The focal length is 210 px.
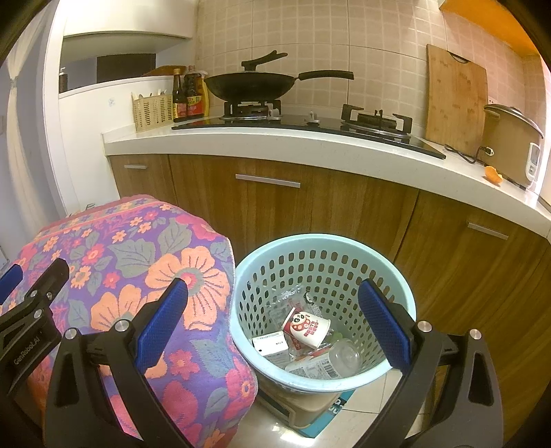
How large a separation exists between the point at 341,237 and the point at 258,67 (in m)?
0.885

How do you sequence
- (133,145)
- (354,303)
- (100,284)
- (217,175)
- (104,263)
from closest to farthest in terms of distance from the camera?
(100,284) < (104,263) < (354,303) < (217,175) < (133,145)

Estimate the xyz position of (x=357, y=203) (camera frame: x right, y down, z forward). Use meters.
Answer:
(0.159, -0.041, 0.382)

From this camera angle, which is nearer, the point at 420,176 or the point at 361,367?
the point at 361,367

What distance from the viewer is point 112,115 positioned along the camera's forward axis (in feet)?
1.877

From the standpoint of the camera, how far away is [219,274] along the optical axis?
234 mm

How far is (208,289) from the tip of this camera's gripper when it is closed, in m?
0.108

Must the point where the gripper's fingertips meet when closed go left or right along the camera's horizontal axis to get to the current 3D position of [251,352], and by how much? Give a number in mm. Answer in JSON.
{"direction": "left", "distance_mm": 26}

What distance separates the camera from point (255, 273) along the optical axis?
336 mm

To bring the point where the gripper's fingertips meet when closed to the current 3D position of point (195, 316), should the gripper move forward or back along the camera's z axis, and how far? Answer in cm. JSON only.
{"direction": "forward", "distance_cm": 4.7}

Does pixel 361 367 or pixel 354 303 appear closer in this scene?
pixel 361 367

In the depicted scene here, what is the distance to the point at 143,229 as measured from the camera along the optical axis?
292 mm

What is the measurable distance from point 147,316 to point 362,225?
404 mm

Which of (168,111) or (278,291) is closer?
(278,291)

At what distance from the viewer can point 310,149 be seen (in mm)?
352

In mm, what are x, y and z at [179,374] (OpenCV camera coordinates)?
(-77, 121, 126)

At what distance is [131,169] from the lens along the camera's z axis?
1.952ft

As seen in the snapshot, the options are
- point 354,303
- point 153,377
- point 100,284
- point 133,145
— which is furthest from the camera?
point 133,145

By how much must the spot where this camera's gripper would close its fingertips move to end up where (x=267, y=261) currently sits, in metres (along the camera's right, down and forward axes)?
(-0.014, 0.026, 0.226)

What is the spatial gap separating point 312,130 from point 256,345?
1.390 ft

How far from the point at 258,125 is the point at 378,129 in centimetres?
31.7

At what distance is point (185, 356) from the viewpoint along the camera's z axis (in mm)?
141

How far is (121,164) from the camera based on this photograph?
60.4cm

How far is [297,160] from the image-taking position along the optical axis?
0.372m

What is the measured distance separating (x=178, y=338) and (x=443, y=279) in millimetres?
538

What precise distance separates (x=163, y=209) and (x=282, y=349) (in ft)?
1.031

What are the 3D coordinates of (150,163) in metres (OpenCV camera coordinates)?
(-0.371, -0.183, 0.540)
